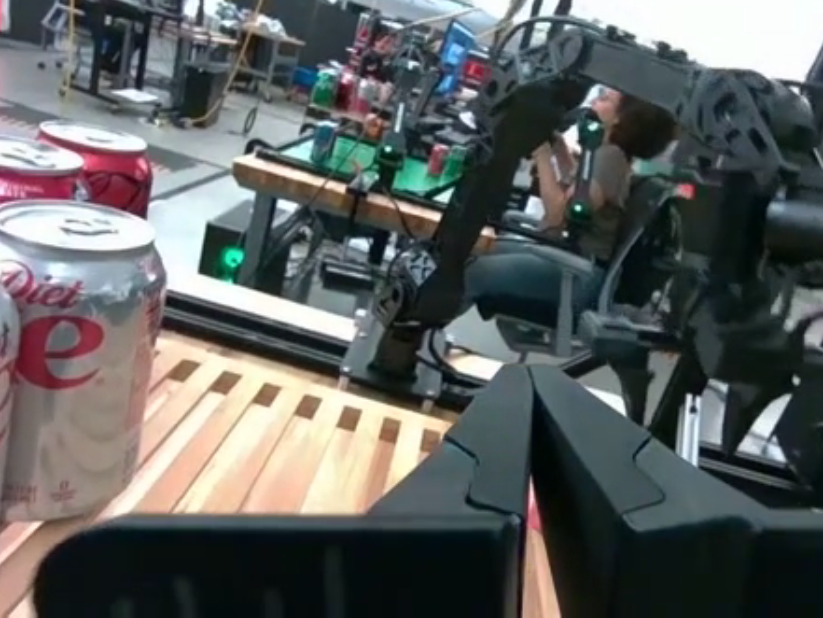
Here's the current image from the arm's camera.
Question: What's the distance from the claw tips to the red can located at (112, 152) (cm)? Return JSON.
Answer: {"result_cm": 33.3}

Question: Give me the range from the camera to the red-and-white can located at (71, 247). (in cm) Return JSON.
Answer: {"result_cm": 21.9}

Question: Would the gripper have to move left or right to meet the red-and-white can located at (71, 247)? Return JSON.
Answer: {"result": "left"}

